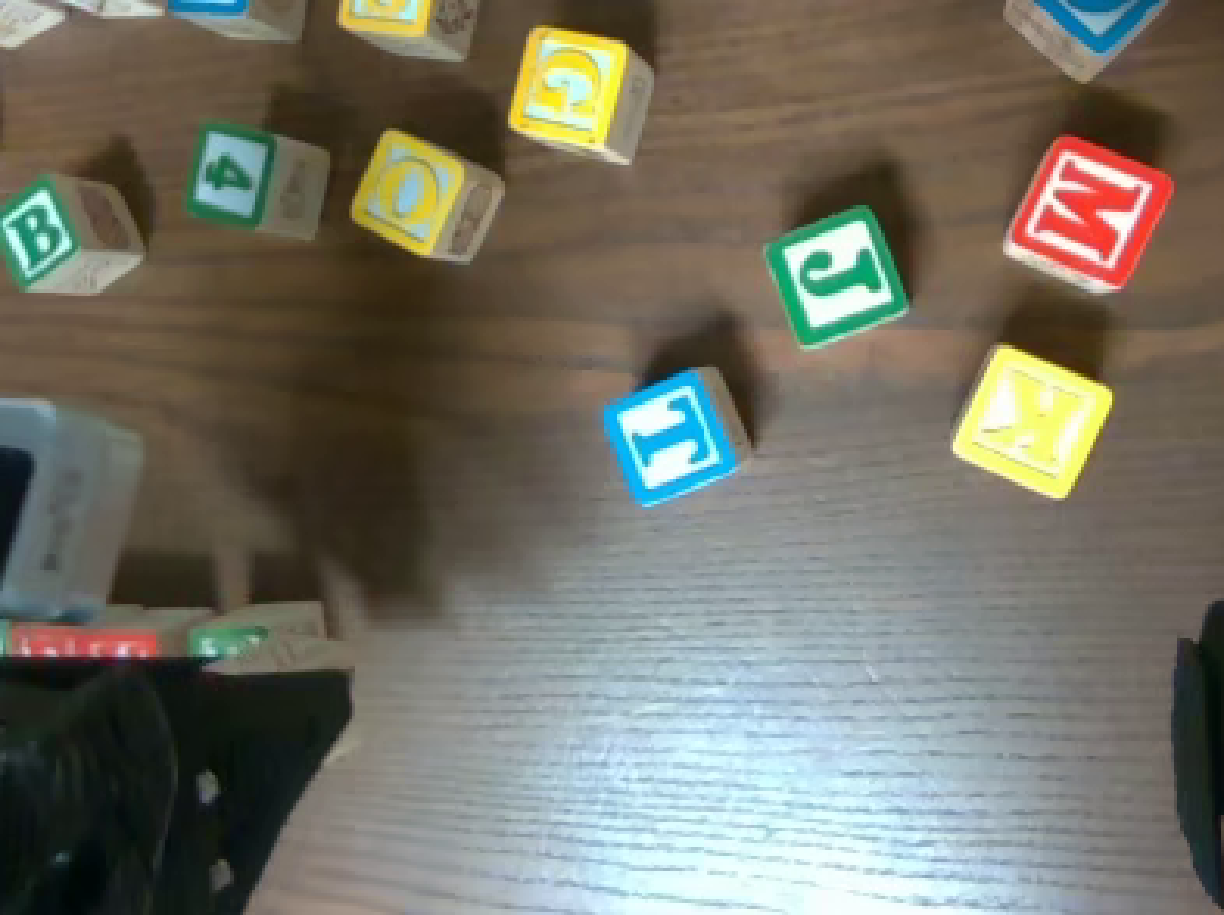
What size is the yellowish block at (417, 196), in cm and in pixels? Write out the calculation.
True size ≈ 3.9 cm
Edge pixels: (368, 174), (487, 228)
Size in pixels = √((487 − 368)² + (228 − 174)²) = 131 px
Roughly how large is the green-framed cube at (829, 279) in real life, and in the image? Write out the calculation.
True size ≈ 3.0 cm
Edge pixels: (783, 298), (891, 256)
Size in pixels = √((891 − 783)² + (298 − 256)²) = 116 px
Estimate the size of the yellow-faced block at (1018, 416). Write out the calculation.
True size ≈ 3.1 cm
Edge pixels: (973, 396), (1093, 449)
Size in pixels = √((1093 − 973)² + (449 − 396)²) = 131 px
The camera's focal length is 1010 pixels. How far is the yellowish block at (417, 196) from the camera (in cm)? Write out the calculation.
Depth = focal length × true size / size in pixels = 1010 × 3.9 / 131 = 30.1 cm
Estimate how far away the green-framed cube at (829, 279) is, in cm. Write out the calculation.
Depth = focal length × true size / size in pixels = 1010 × 3.0 / 116 = 26.1 cm
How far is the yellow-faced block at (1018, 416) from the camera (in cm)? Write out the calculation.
Depth = focal length × true size / size in pixels = 1010 × 3.1 / 131 = 23.9 cm
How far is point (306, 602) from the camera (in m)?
0.342
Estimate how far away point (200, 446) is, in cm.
35.3
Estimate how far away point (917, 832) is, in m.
0.288
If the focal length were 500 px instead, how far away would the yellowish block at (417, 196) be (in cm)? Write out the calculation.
Depth = focal length × true size / size in pixels = 500 × 3.9 / 131 = 14.9 cm
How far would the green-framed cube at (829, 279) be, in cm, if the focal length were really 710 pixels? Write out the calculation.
Depth = focal length × true size / size in pixels = 710 × 3.0 / 116 = 18.4 cm
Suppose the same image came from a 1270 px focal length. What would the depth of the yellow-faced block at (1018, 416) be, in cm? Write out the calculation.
Depth = focal length × true size / size in pixels = 1270 × 3.1 / 131 = 30.1 cm
